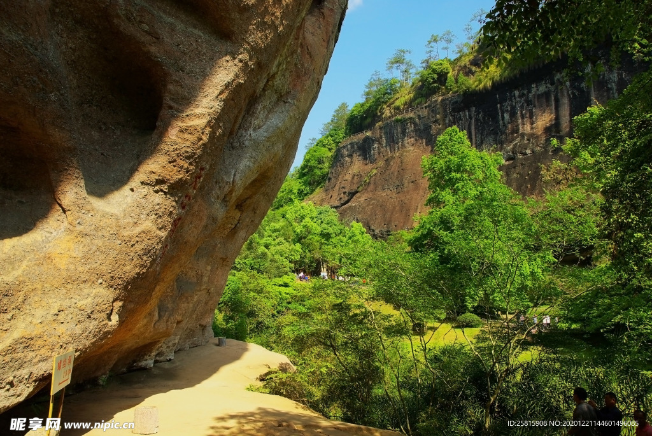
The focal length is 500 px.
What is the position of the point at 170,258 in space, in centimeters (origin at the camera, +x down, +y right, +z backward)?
(51, -196, -631)

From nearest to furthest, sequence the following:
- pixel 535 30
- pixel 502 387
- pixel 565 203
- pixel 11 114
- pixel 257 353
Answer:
pixel 11 114, pixel 535 30, pixel 502 387, pixel 257 353, pixel 565 203

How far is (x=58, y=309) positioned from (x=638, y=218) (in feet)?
26.4

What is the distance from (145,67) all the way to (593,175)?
48.8 feet

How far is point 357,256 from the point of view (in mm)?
11977

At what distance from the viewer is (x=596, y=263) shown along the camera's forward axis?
15.7 m

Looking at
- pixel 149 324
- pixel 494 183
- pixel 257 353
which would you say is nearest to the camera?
pixel 149 324

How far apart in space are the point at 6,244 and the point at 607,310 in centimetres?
985

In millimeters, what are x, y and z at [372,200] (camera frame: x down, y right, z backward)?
(-1619, 4251, -45438)

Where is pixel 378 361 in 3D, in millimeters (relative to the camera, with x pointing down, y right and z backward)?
(2857, 1048, -9977)

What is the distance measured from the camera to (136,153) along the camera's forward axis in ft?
19.2

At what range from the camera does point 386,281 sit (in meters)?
10.4

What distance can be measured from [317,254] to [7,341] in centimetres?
2538

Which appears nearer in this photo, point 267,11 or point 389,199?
point 267,11

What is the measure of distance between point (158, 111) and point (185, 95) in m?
0.75

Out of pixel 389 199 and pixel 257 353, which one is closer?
pixel 257 353

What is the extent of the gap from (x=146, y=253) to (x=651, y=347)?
8.60 meters

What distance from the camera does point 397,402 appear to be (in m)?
10.6

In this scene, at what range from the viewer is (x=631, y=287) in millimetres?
8742

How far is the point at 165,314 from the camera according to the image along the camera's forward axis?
316 inches

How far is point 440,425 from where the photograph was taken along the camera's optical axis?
337 inches

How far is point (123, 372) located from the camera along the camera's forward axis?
8594 millimetres

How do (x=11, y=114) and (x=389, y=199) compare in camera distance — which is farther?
(x=389, y=199)
